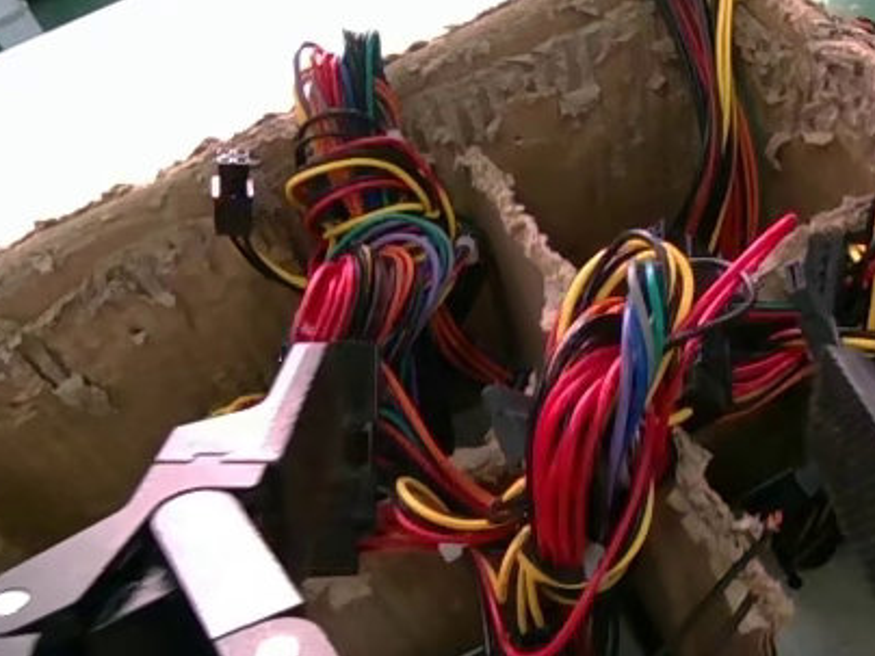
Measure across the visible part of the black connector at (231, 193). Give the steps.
Real span ≈ 2.1 cm
Endpoints: (230, 237), (233, 150)
Apparent span = √((233 - 230)² + (237 - 150)²) = 87 px
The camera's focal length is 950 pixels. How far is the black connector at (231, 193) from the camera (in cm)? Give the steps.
Depth = focal length × real span / apparent span = 950 × 2.1 / 87 = 22.9 cm
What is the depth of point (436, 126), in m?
0.27
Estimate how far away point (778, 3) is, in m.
0.25
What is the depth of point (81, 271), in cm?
25.3
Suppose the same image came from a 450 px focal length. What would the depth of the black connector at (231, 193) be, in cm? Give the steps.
Depth = focal length × real span / apparent span = 450 × 2.1 / 87 = 10.9 cm
